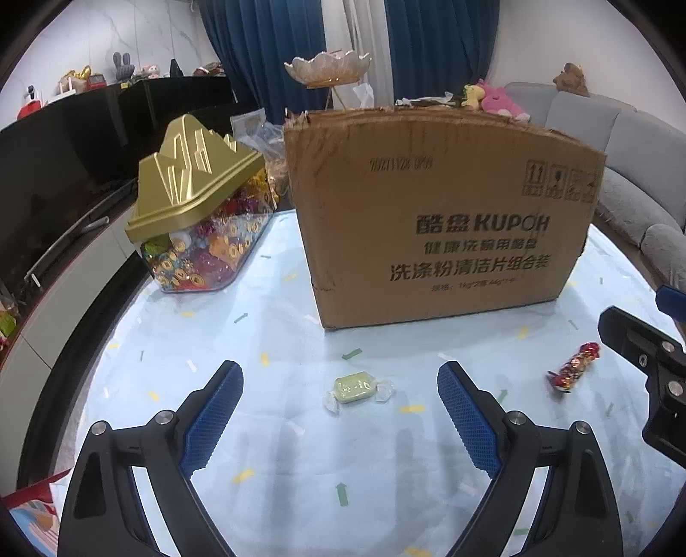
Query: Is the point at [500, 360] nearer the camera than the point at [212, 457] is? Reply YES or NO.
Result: NO
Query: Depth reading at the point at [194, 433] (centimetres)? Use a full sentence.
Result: By my estimate, the point at [194, 433] is 6.5 cm from the camera.
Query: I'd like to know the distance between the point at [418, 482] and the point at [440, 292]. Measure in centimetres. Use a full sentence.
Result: The Euclidean distance from the point at [418, 482] to the point at [440, 292] measures 12.9 cm.
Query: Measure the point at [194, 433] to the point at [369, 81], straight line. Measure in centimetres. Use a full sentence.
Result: The vector from the point at [194, 433] to the point at [369, 81] has a length of 276.3 cm.
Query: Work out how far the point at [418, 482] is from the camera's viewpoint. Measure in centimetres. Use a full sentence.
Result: The distance from the camera to the point at [418, 482] is 11.6 cm.
